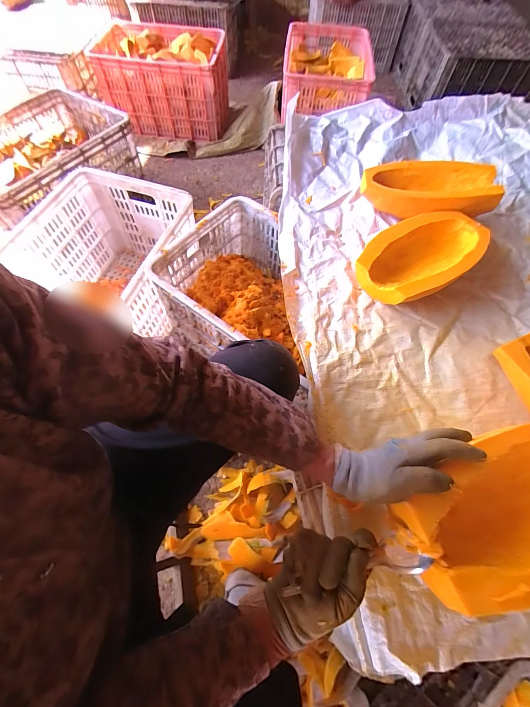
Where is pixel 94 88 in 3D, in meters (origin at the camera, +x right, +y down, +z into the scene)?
(-0.661, -1.030, 1.178)

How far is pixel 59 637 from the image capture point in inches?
8.32

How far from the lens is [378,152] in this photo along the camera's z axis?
785mm

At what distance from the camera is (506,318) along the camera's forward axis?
0.56m

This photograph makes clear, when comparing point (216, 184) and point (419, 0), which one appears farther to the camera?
point (419, 0)

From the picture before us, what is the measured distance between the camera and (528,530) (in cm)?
36.6

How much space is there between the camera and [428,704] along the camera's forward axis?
1.499 feet

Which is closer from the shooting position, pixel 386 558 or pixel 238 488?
pixel 386 558

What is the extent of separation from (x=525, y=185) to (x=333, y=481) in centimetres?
84.0

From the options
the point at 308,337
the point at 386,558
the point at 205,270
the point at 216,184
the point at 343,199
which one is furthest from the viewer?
the point at 216,184

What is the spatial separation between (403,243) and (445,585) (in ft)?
1.76

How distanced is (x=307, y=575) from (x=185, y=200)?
0.86m

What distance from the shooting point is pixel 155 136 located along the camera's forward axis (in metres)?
1.33

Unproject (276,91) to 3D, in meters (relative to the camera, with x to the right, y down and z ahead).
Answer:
(0.053, -1.168, 1.353)

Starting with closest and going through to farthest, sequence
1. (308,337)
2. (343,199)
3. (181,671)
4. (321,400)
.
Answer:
(181,671)
(321,400)
(308,337)
(343,199)

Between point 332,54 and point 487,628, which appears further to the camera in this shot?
point 332,54

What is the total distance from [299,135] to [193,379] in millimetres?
783

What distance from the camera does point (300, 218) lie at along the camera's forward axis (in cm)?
66.6

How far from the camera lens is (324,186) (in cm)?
74.1

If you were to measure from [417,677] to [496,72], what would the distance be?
2244 millimetres

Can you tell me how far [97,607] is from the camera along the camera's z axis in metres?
0.26

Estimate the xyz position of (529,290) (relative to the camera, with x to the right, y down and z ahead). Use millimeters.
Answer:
(518, -123, 595)

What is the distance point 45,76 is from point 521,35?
2.10m
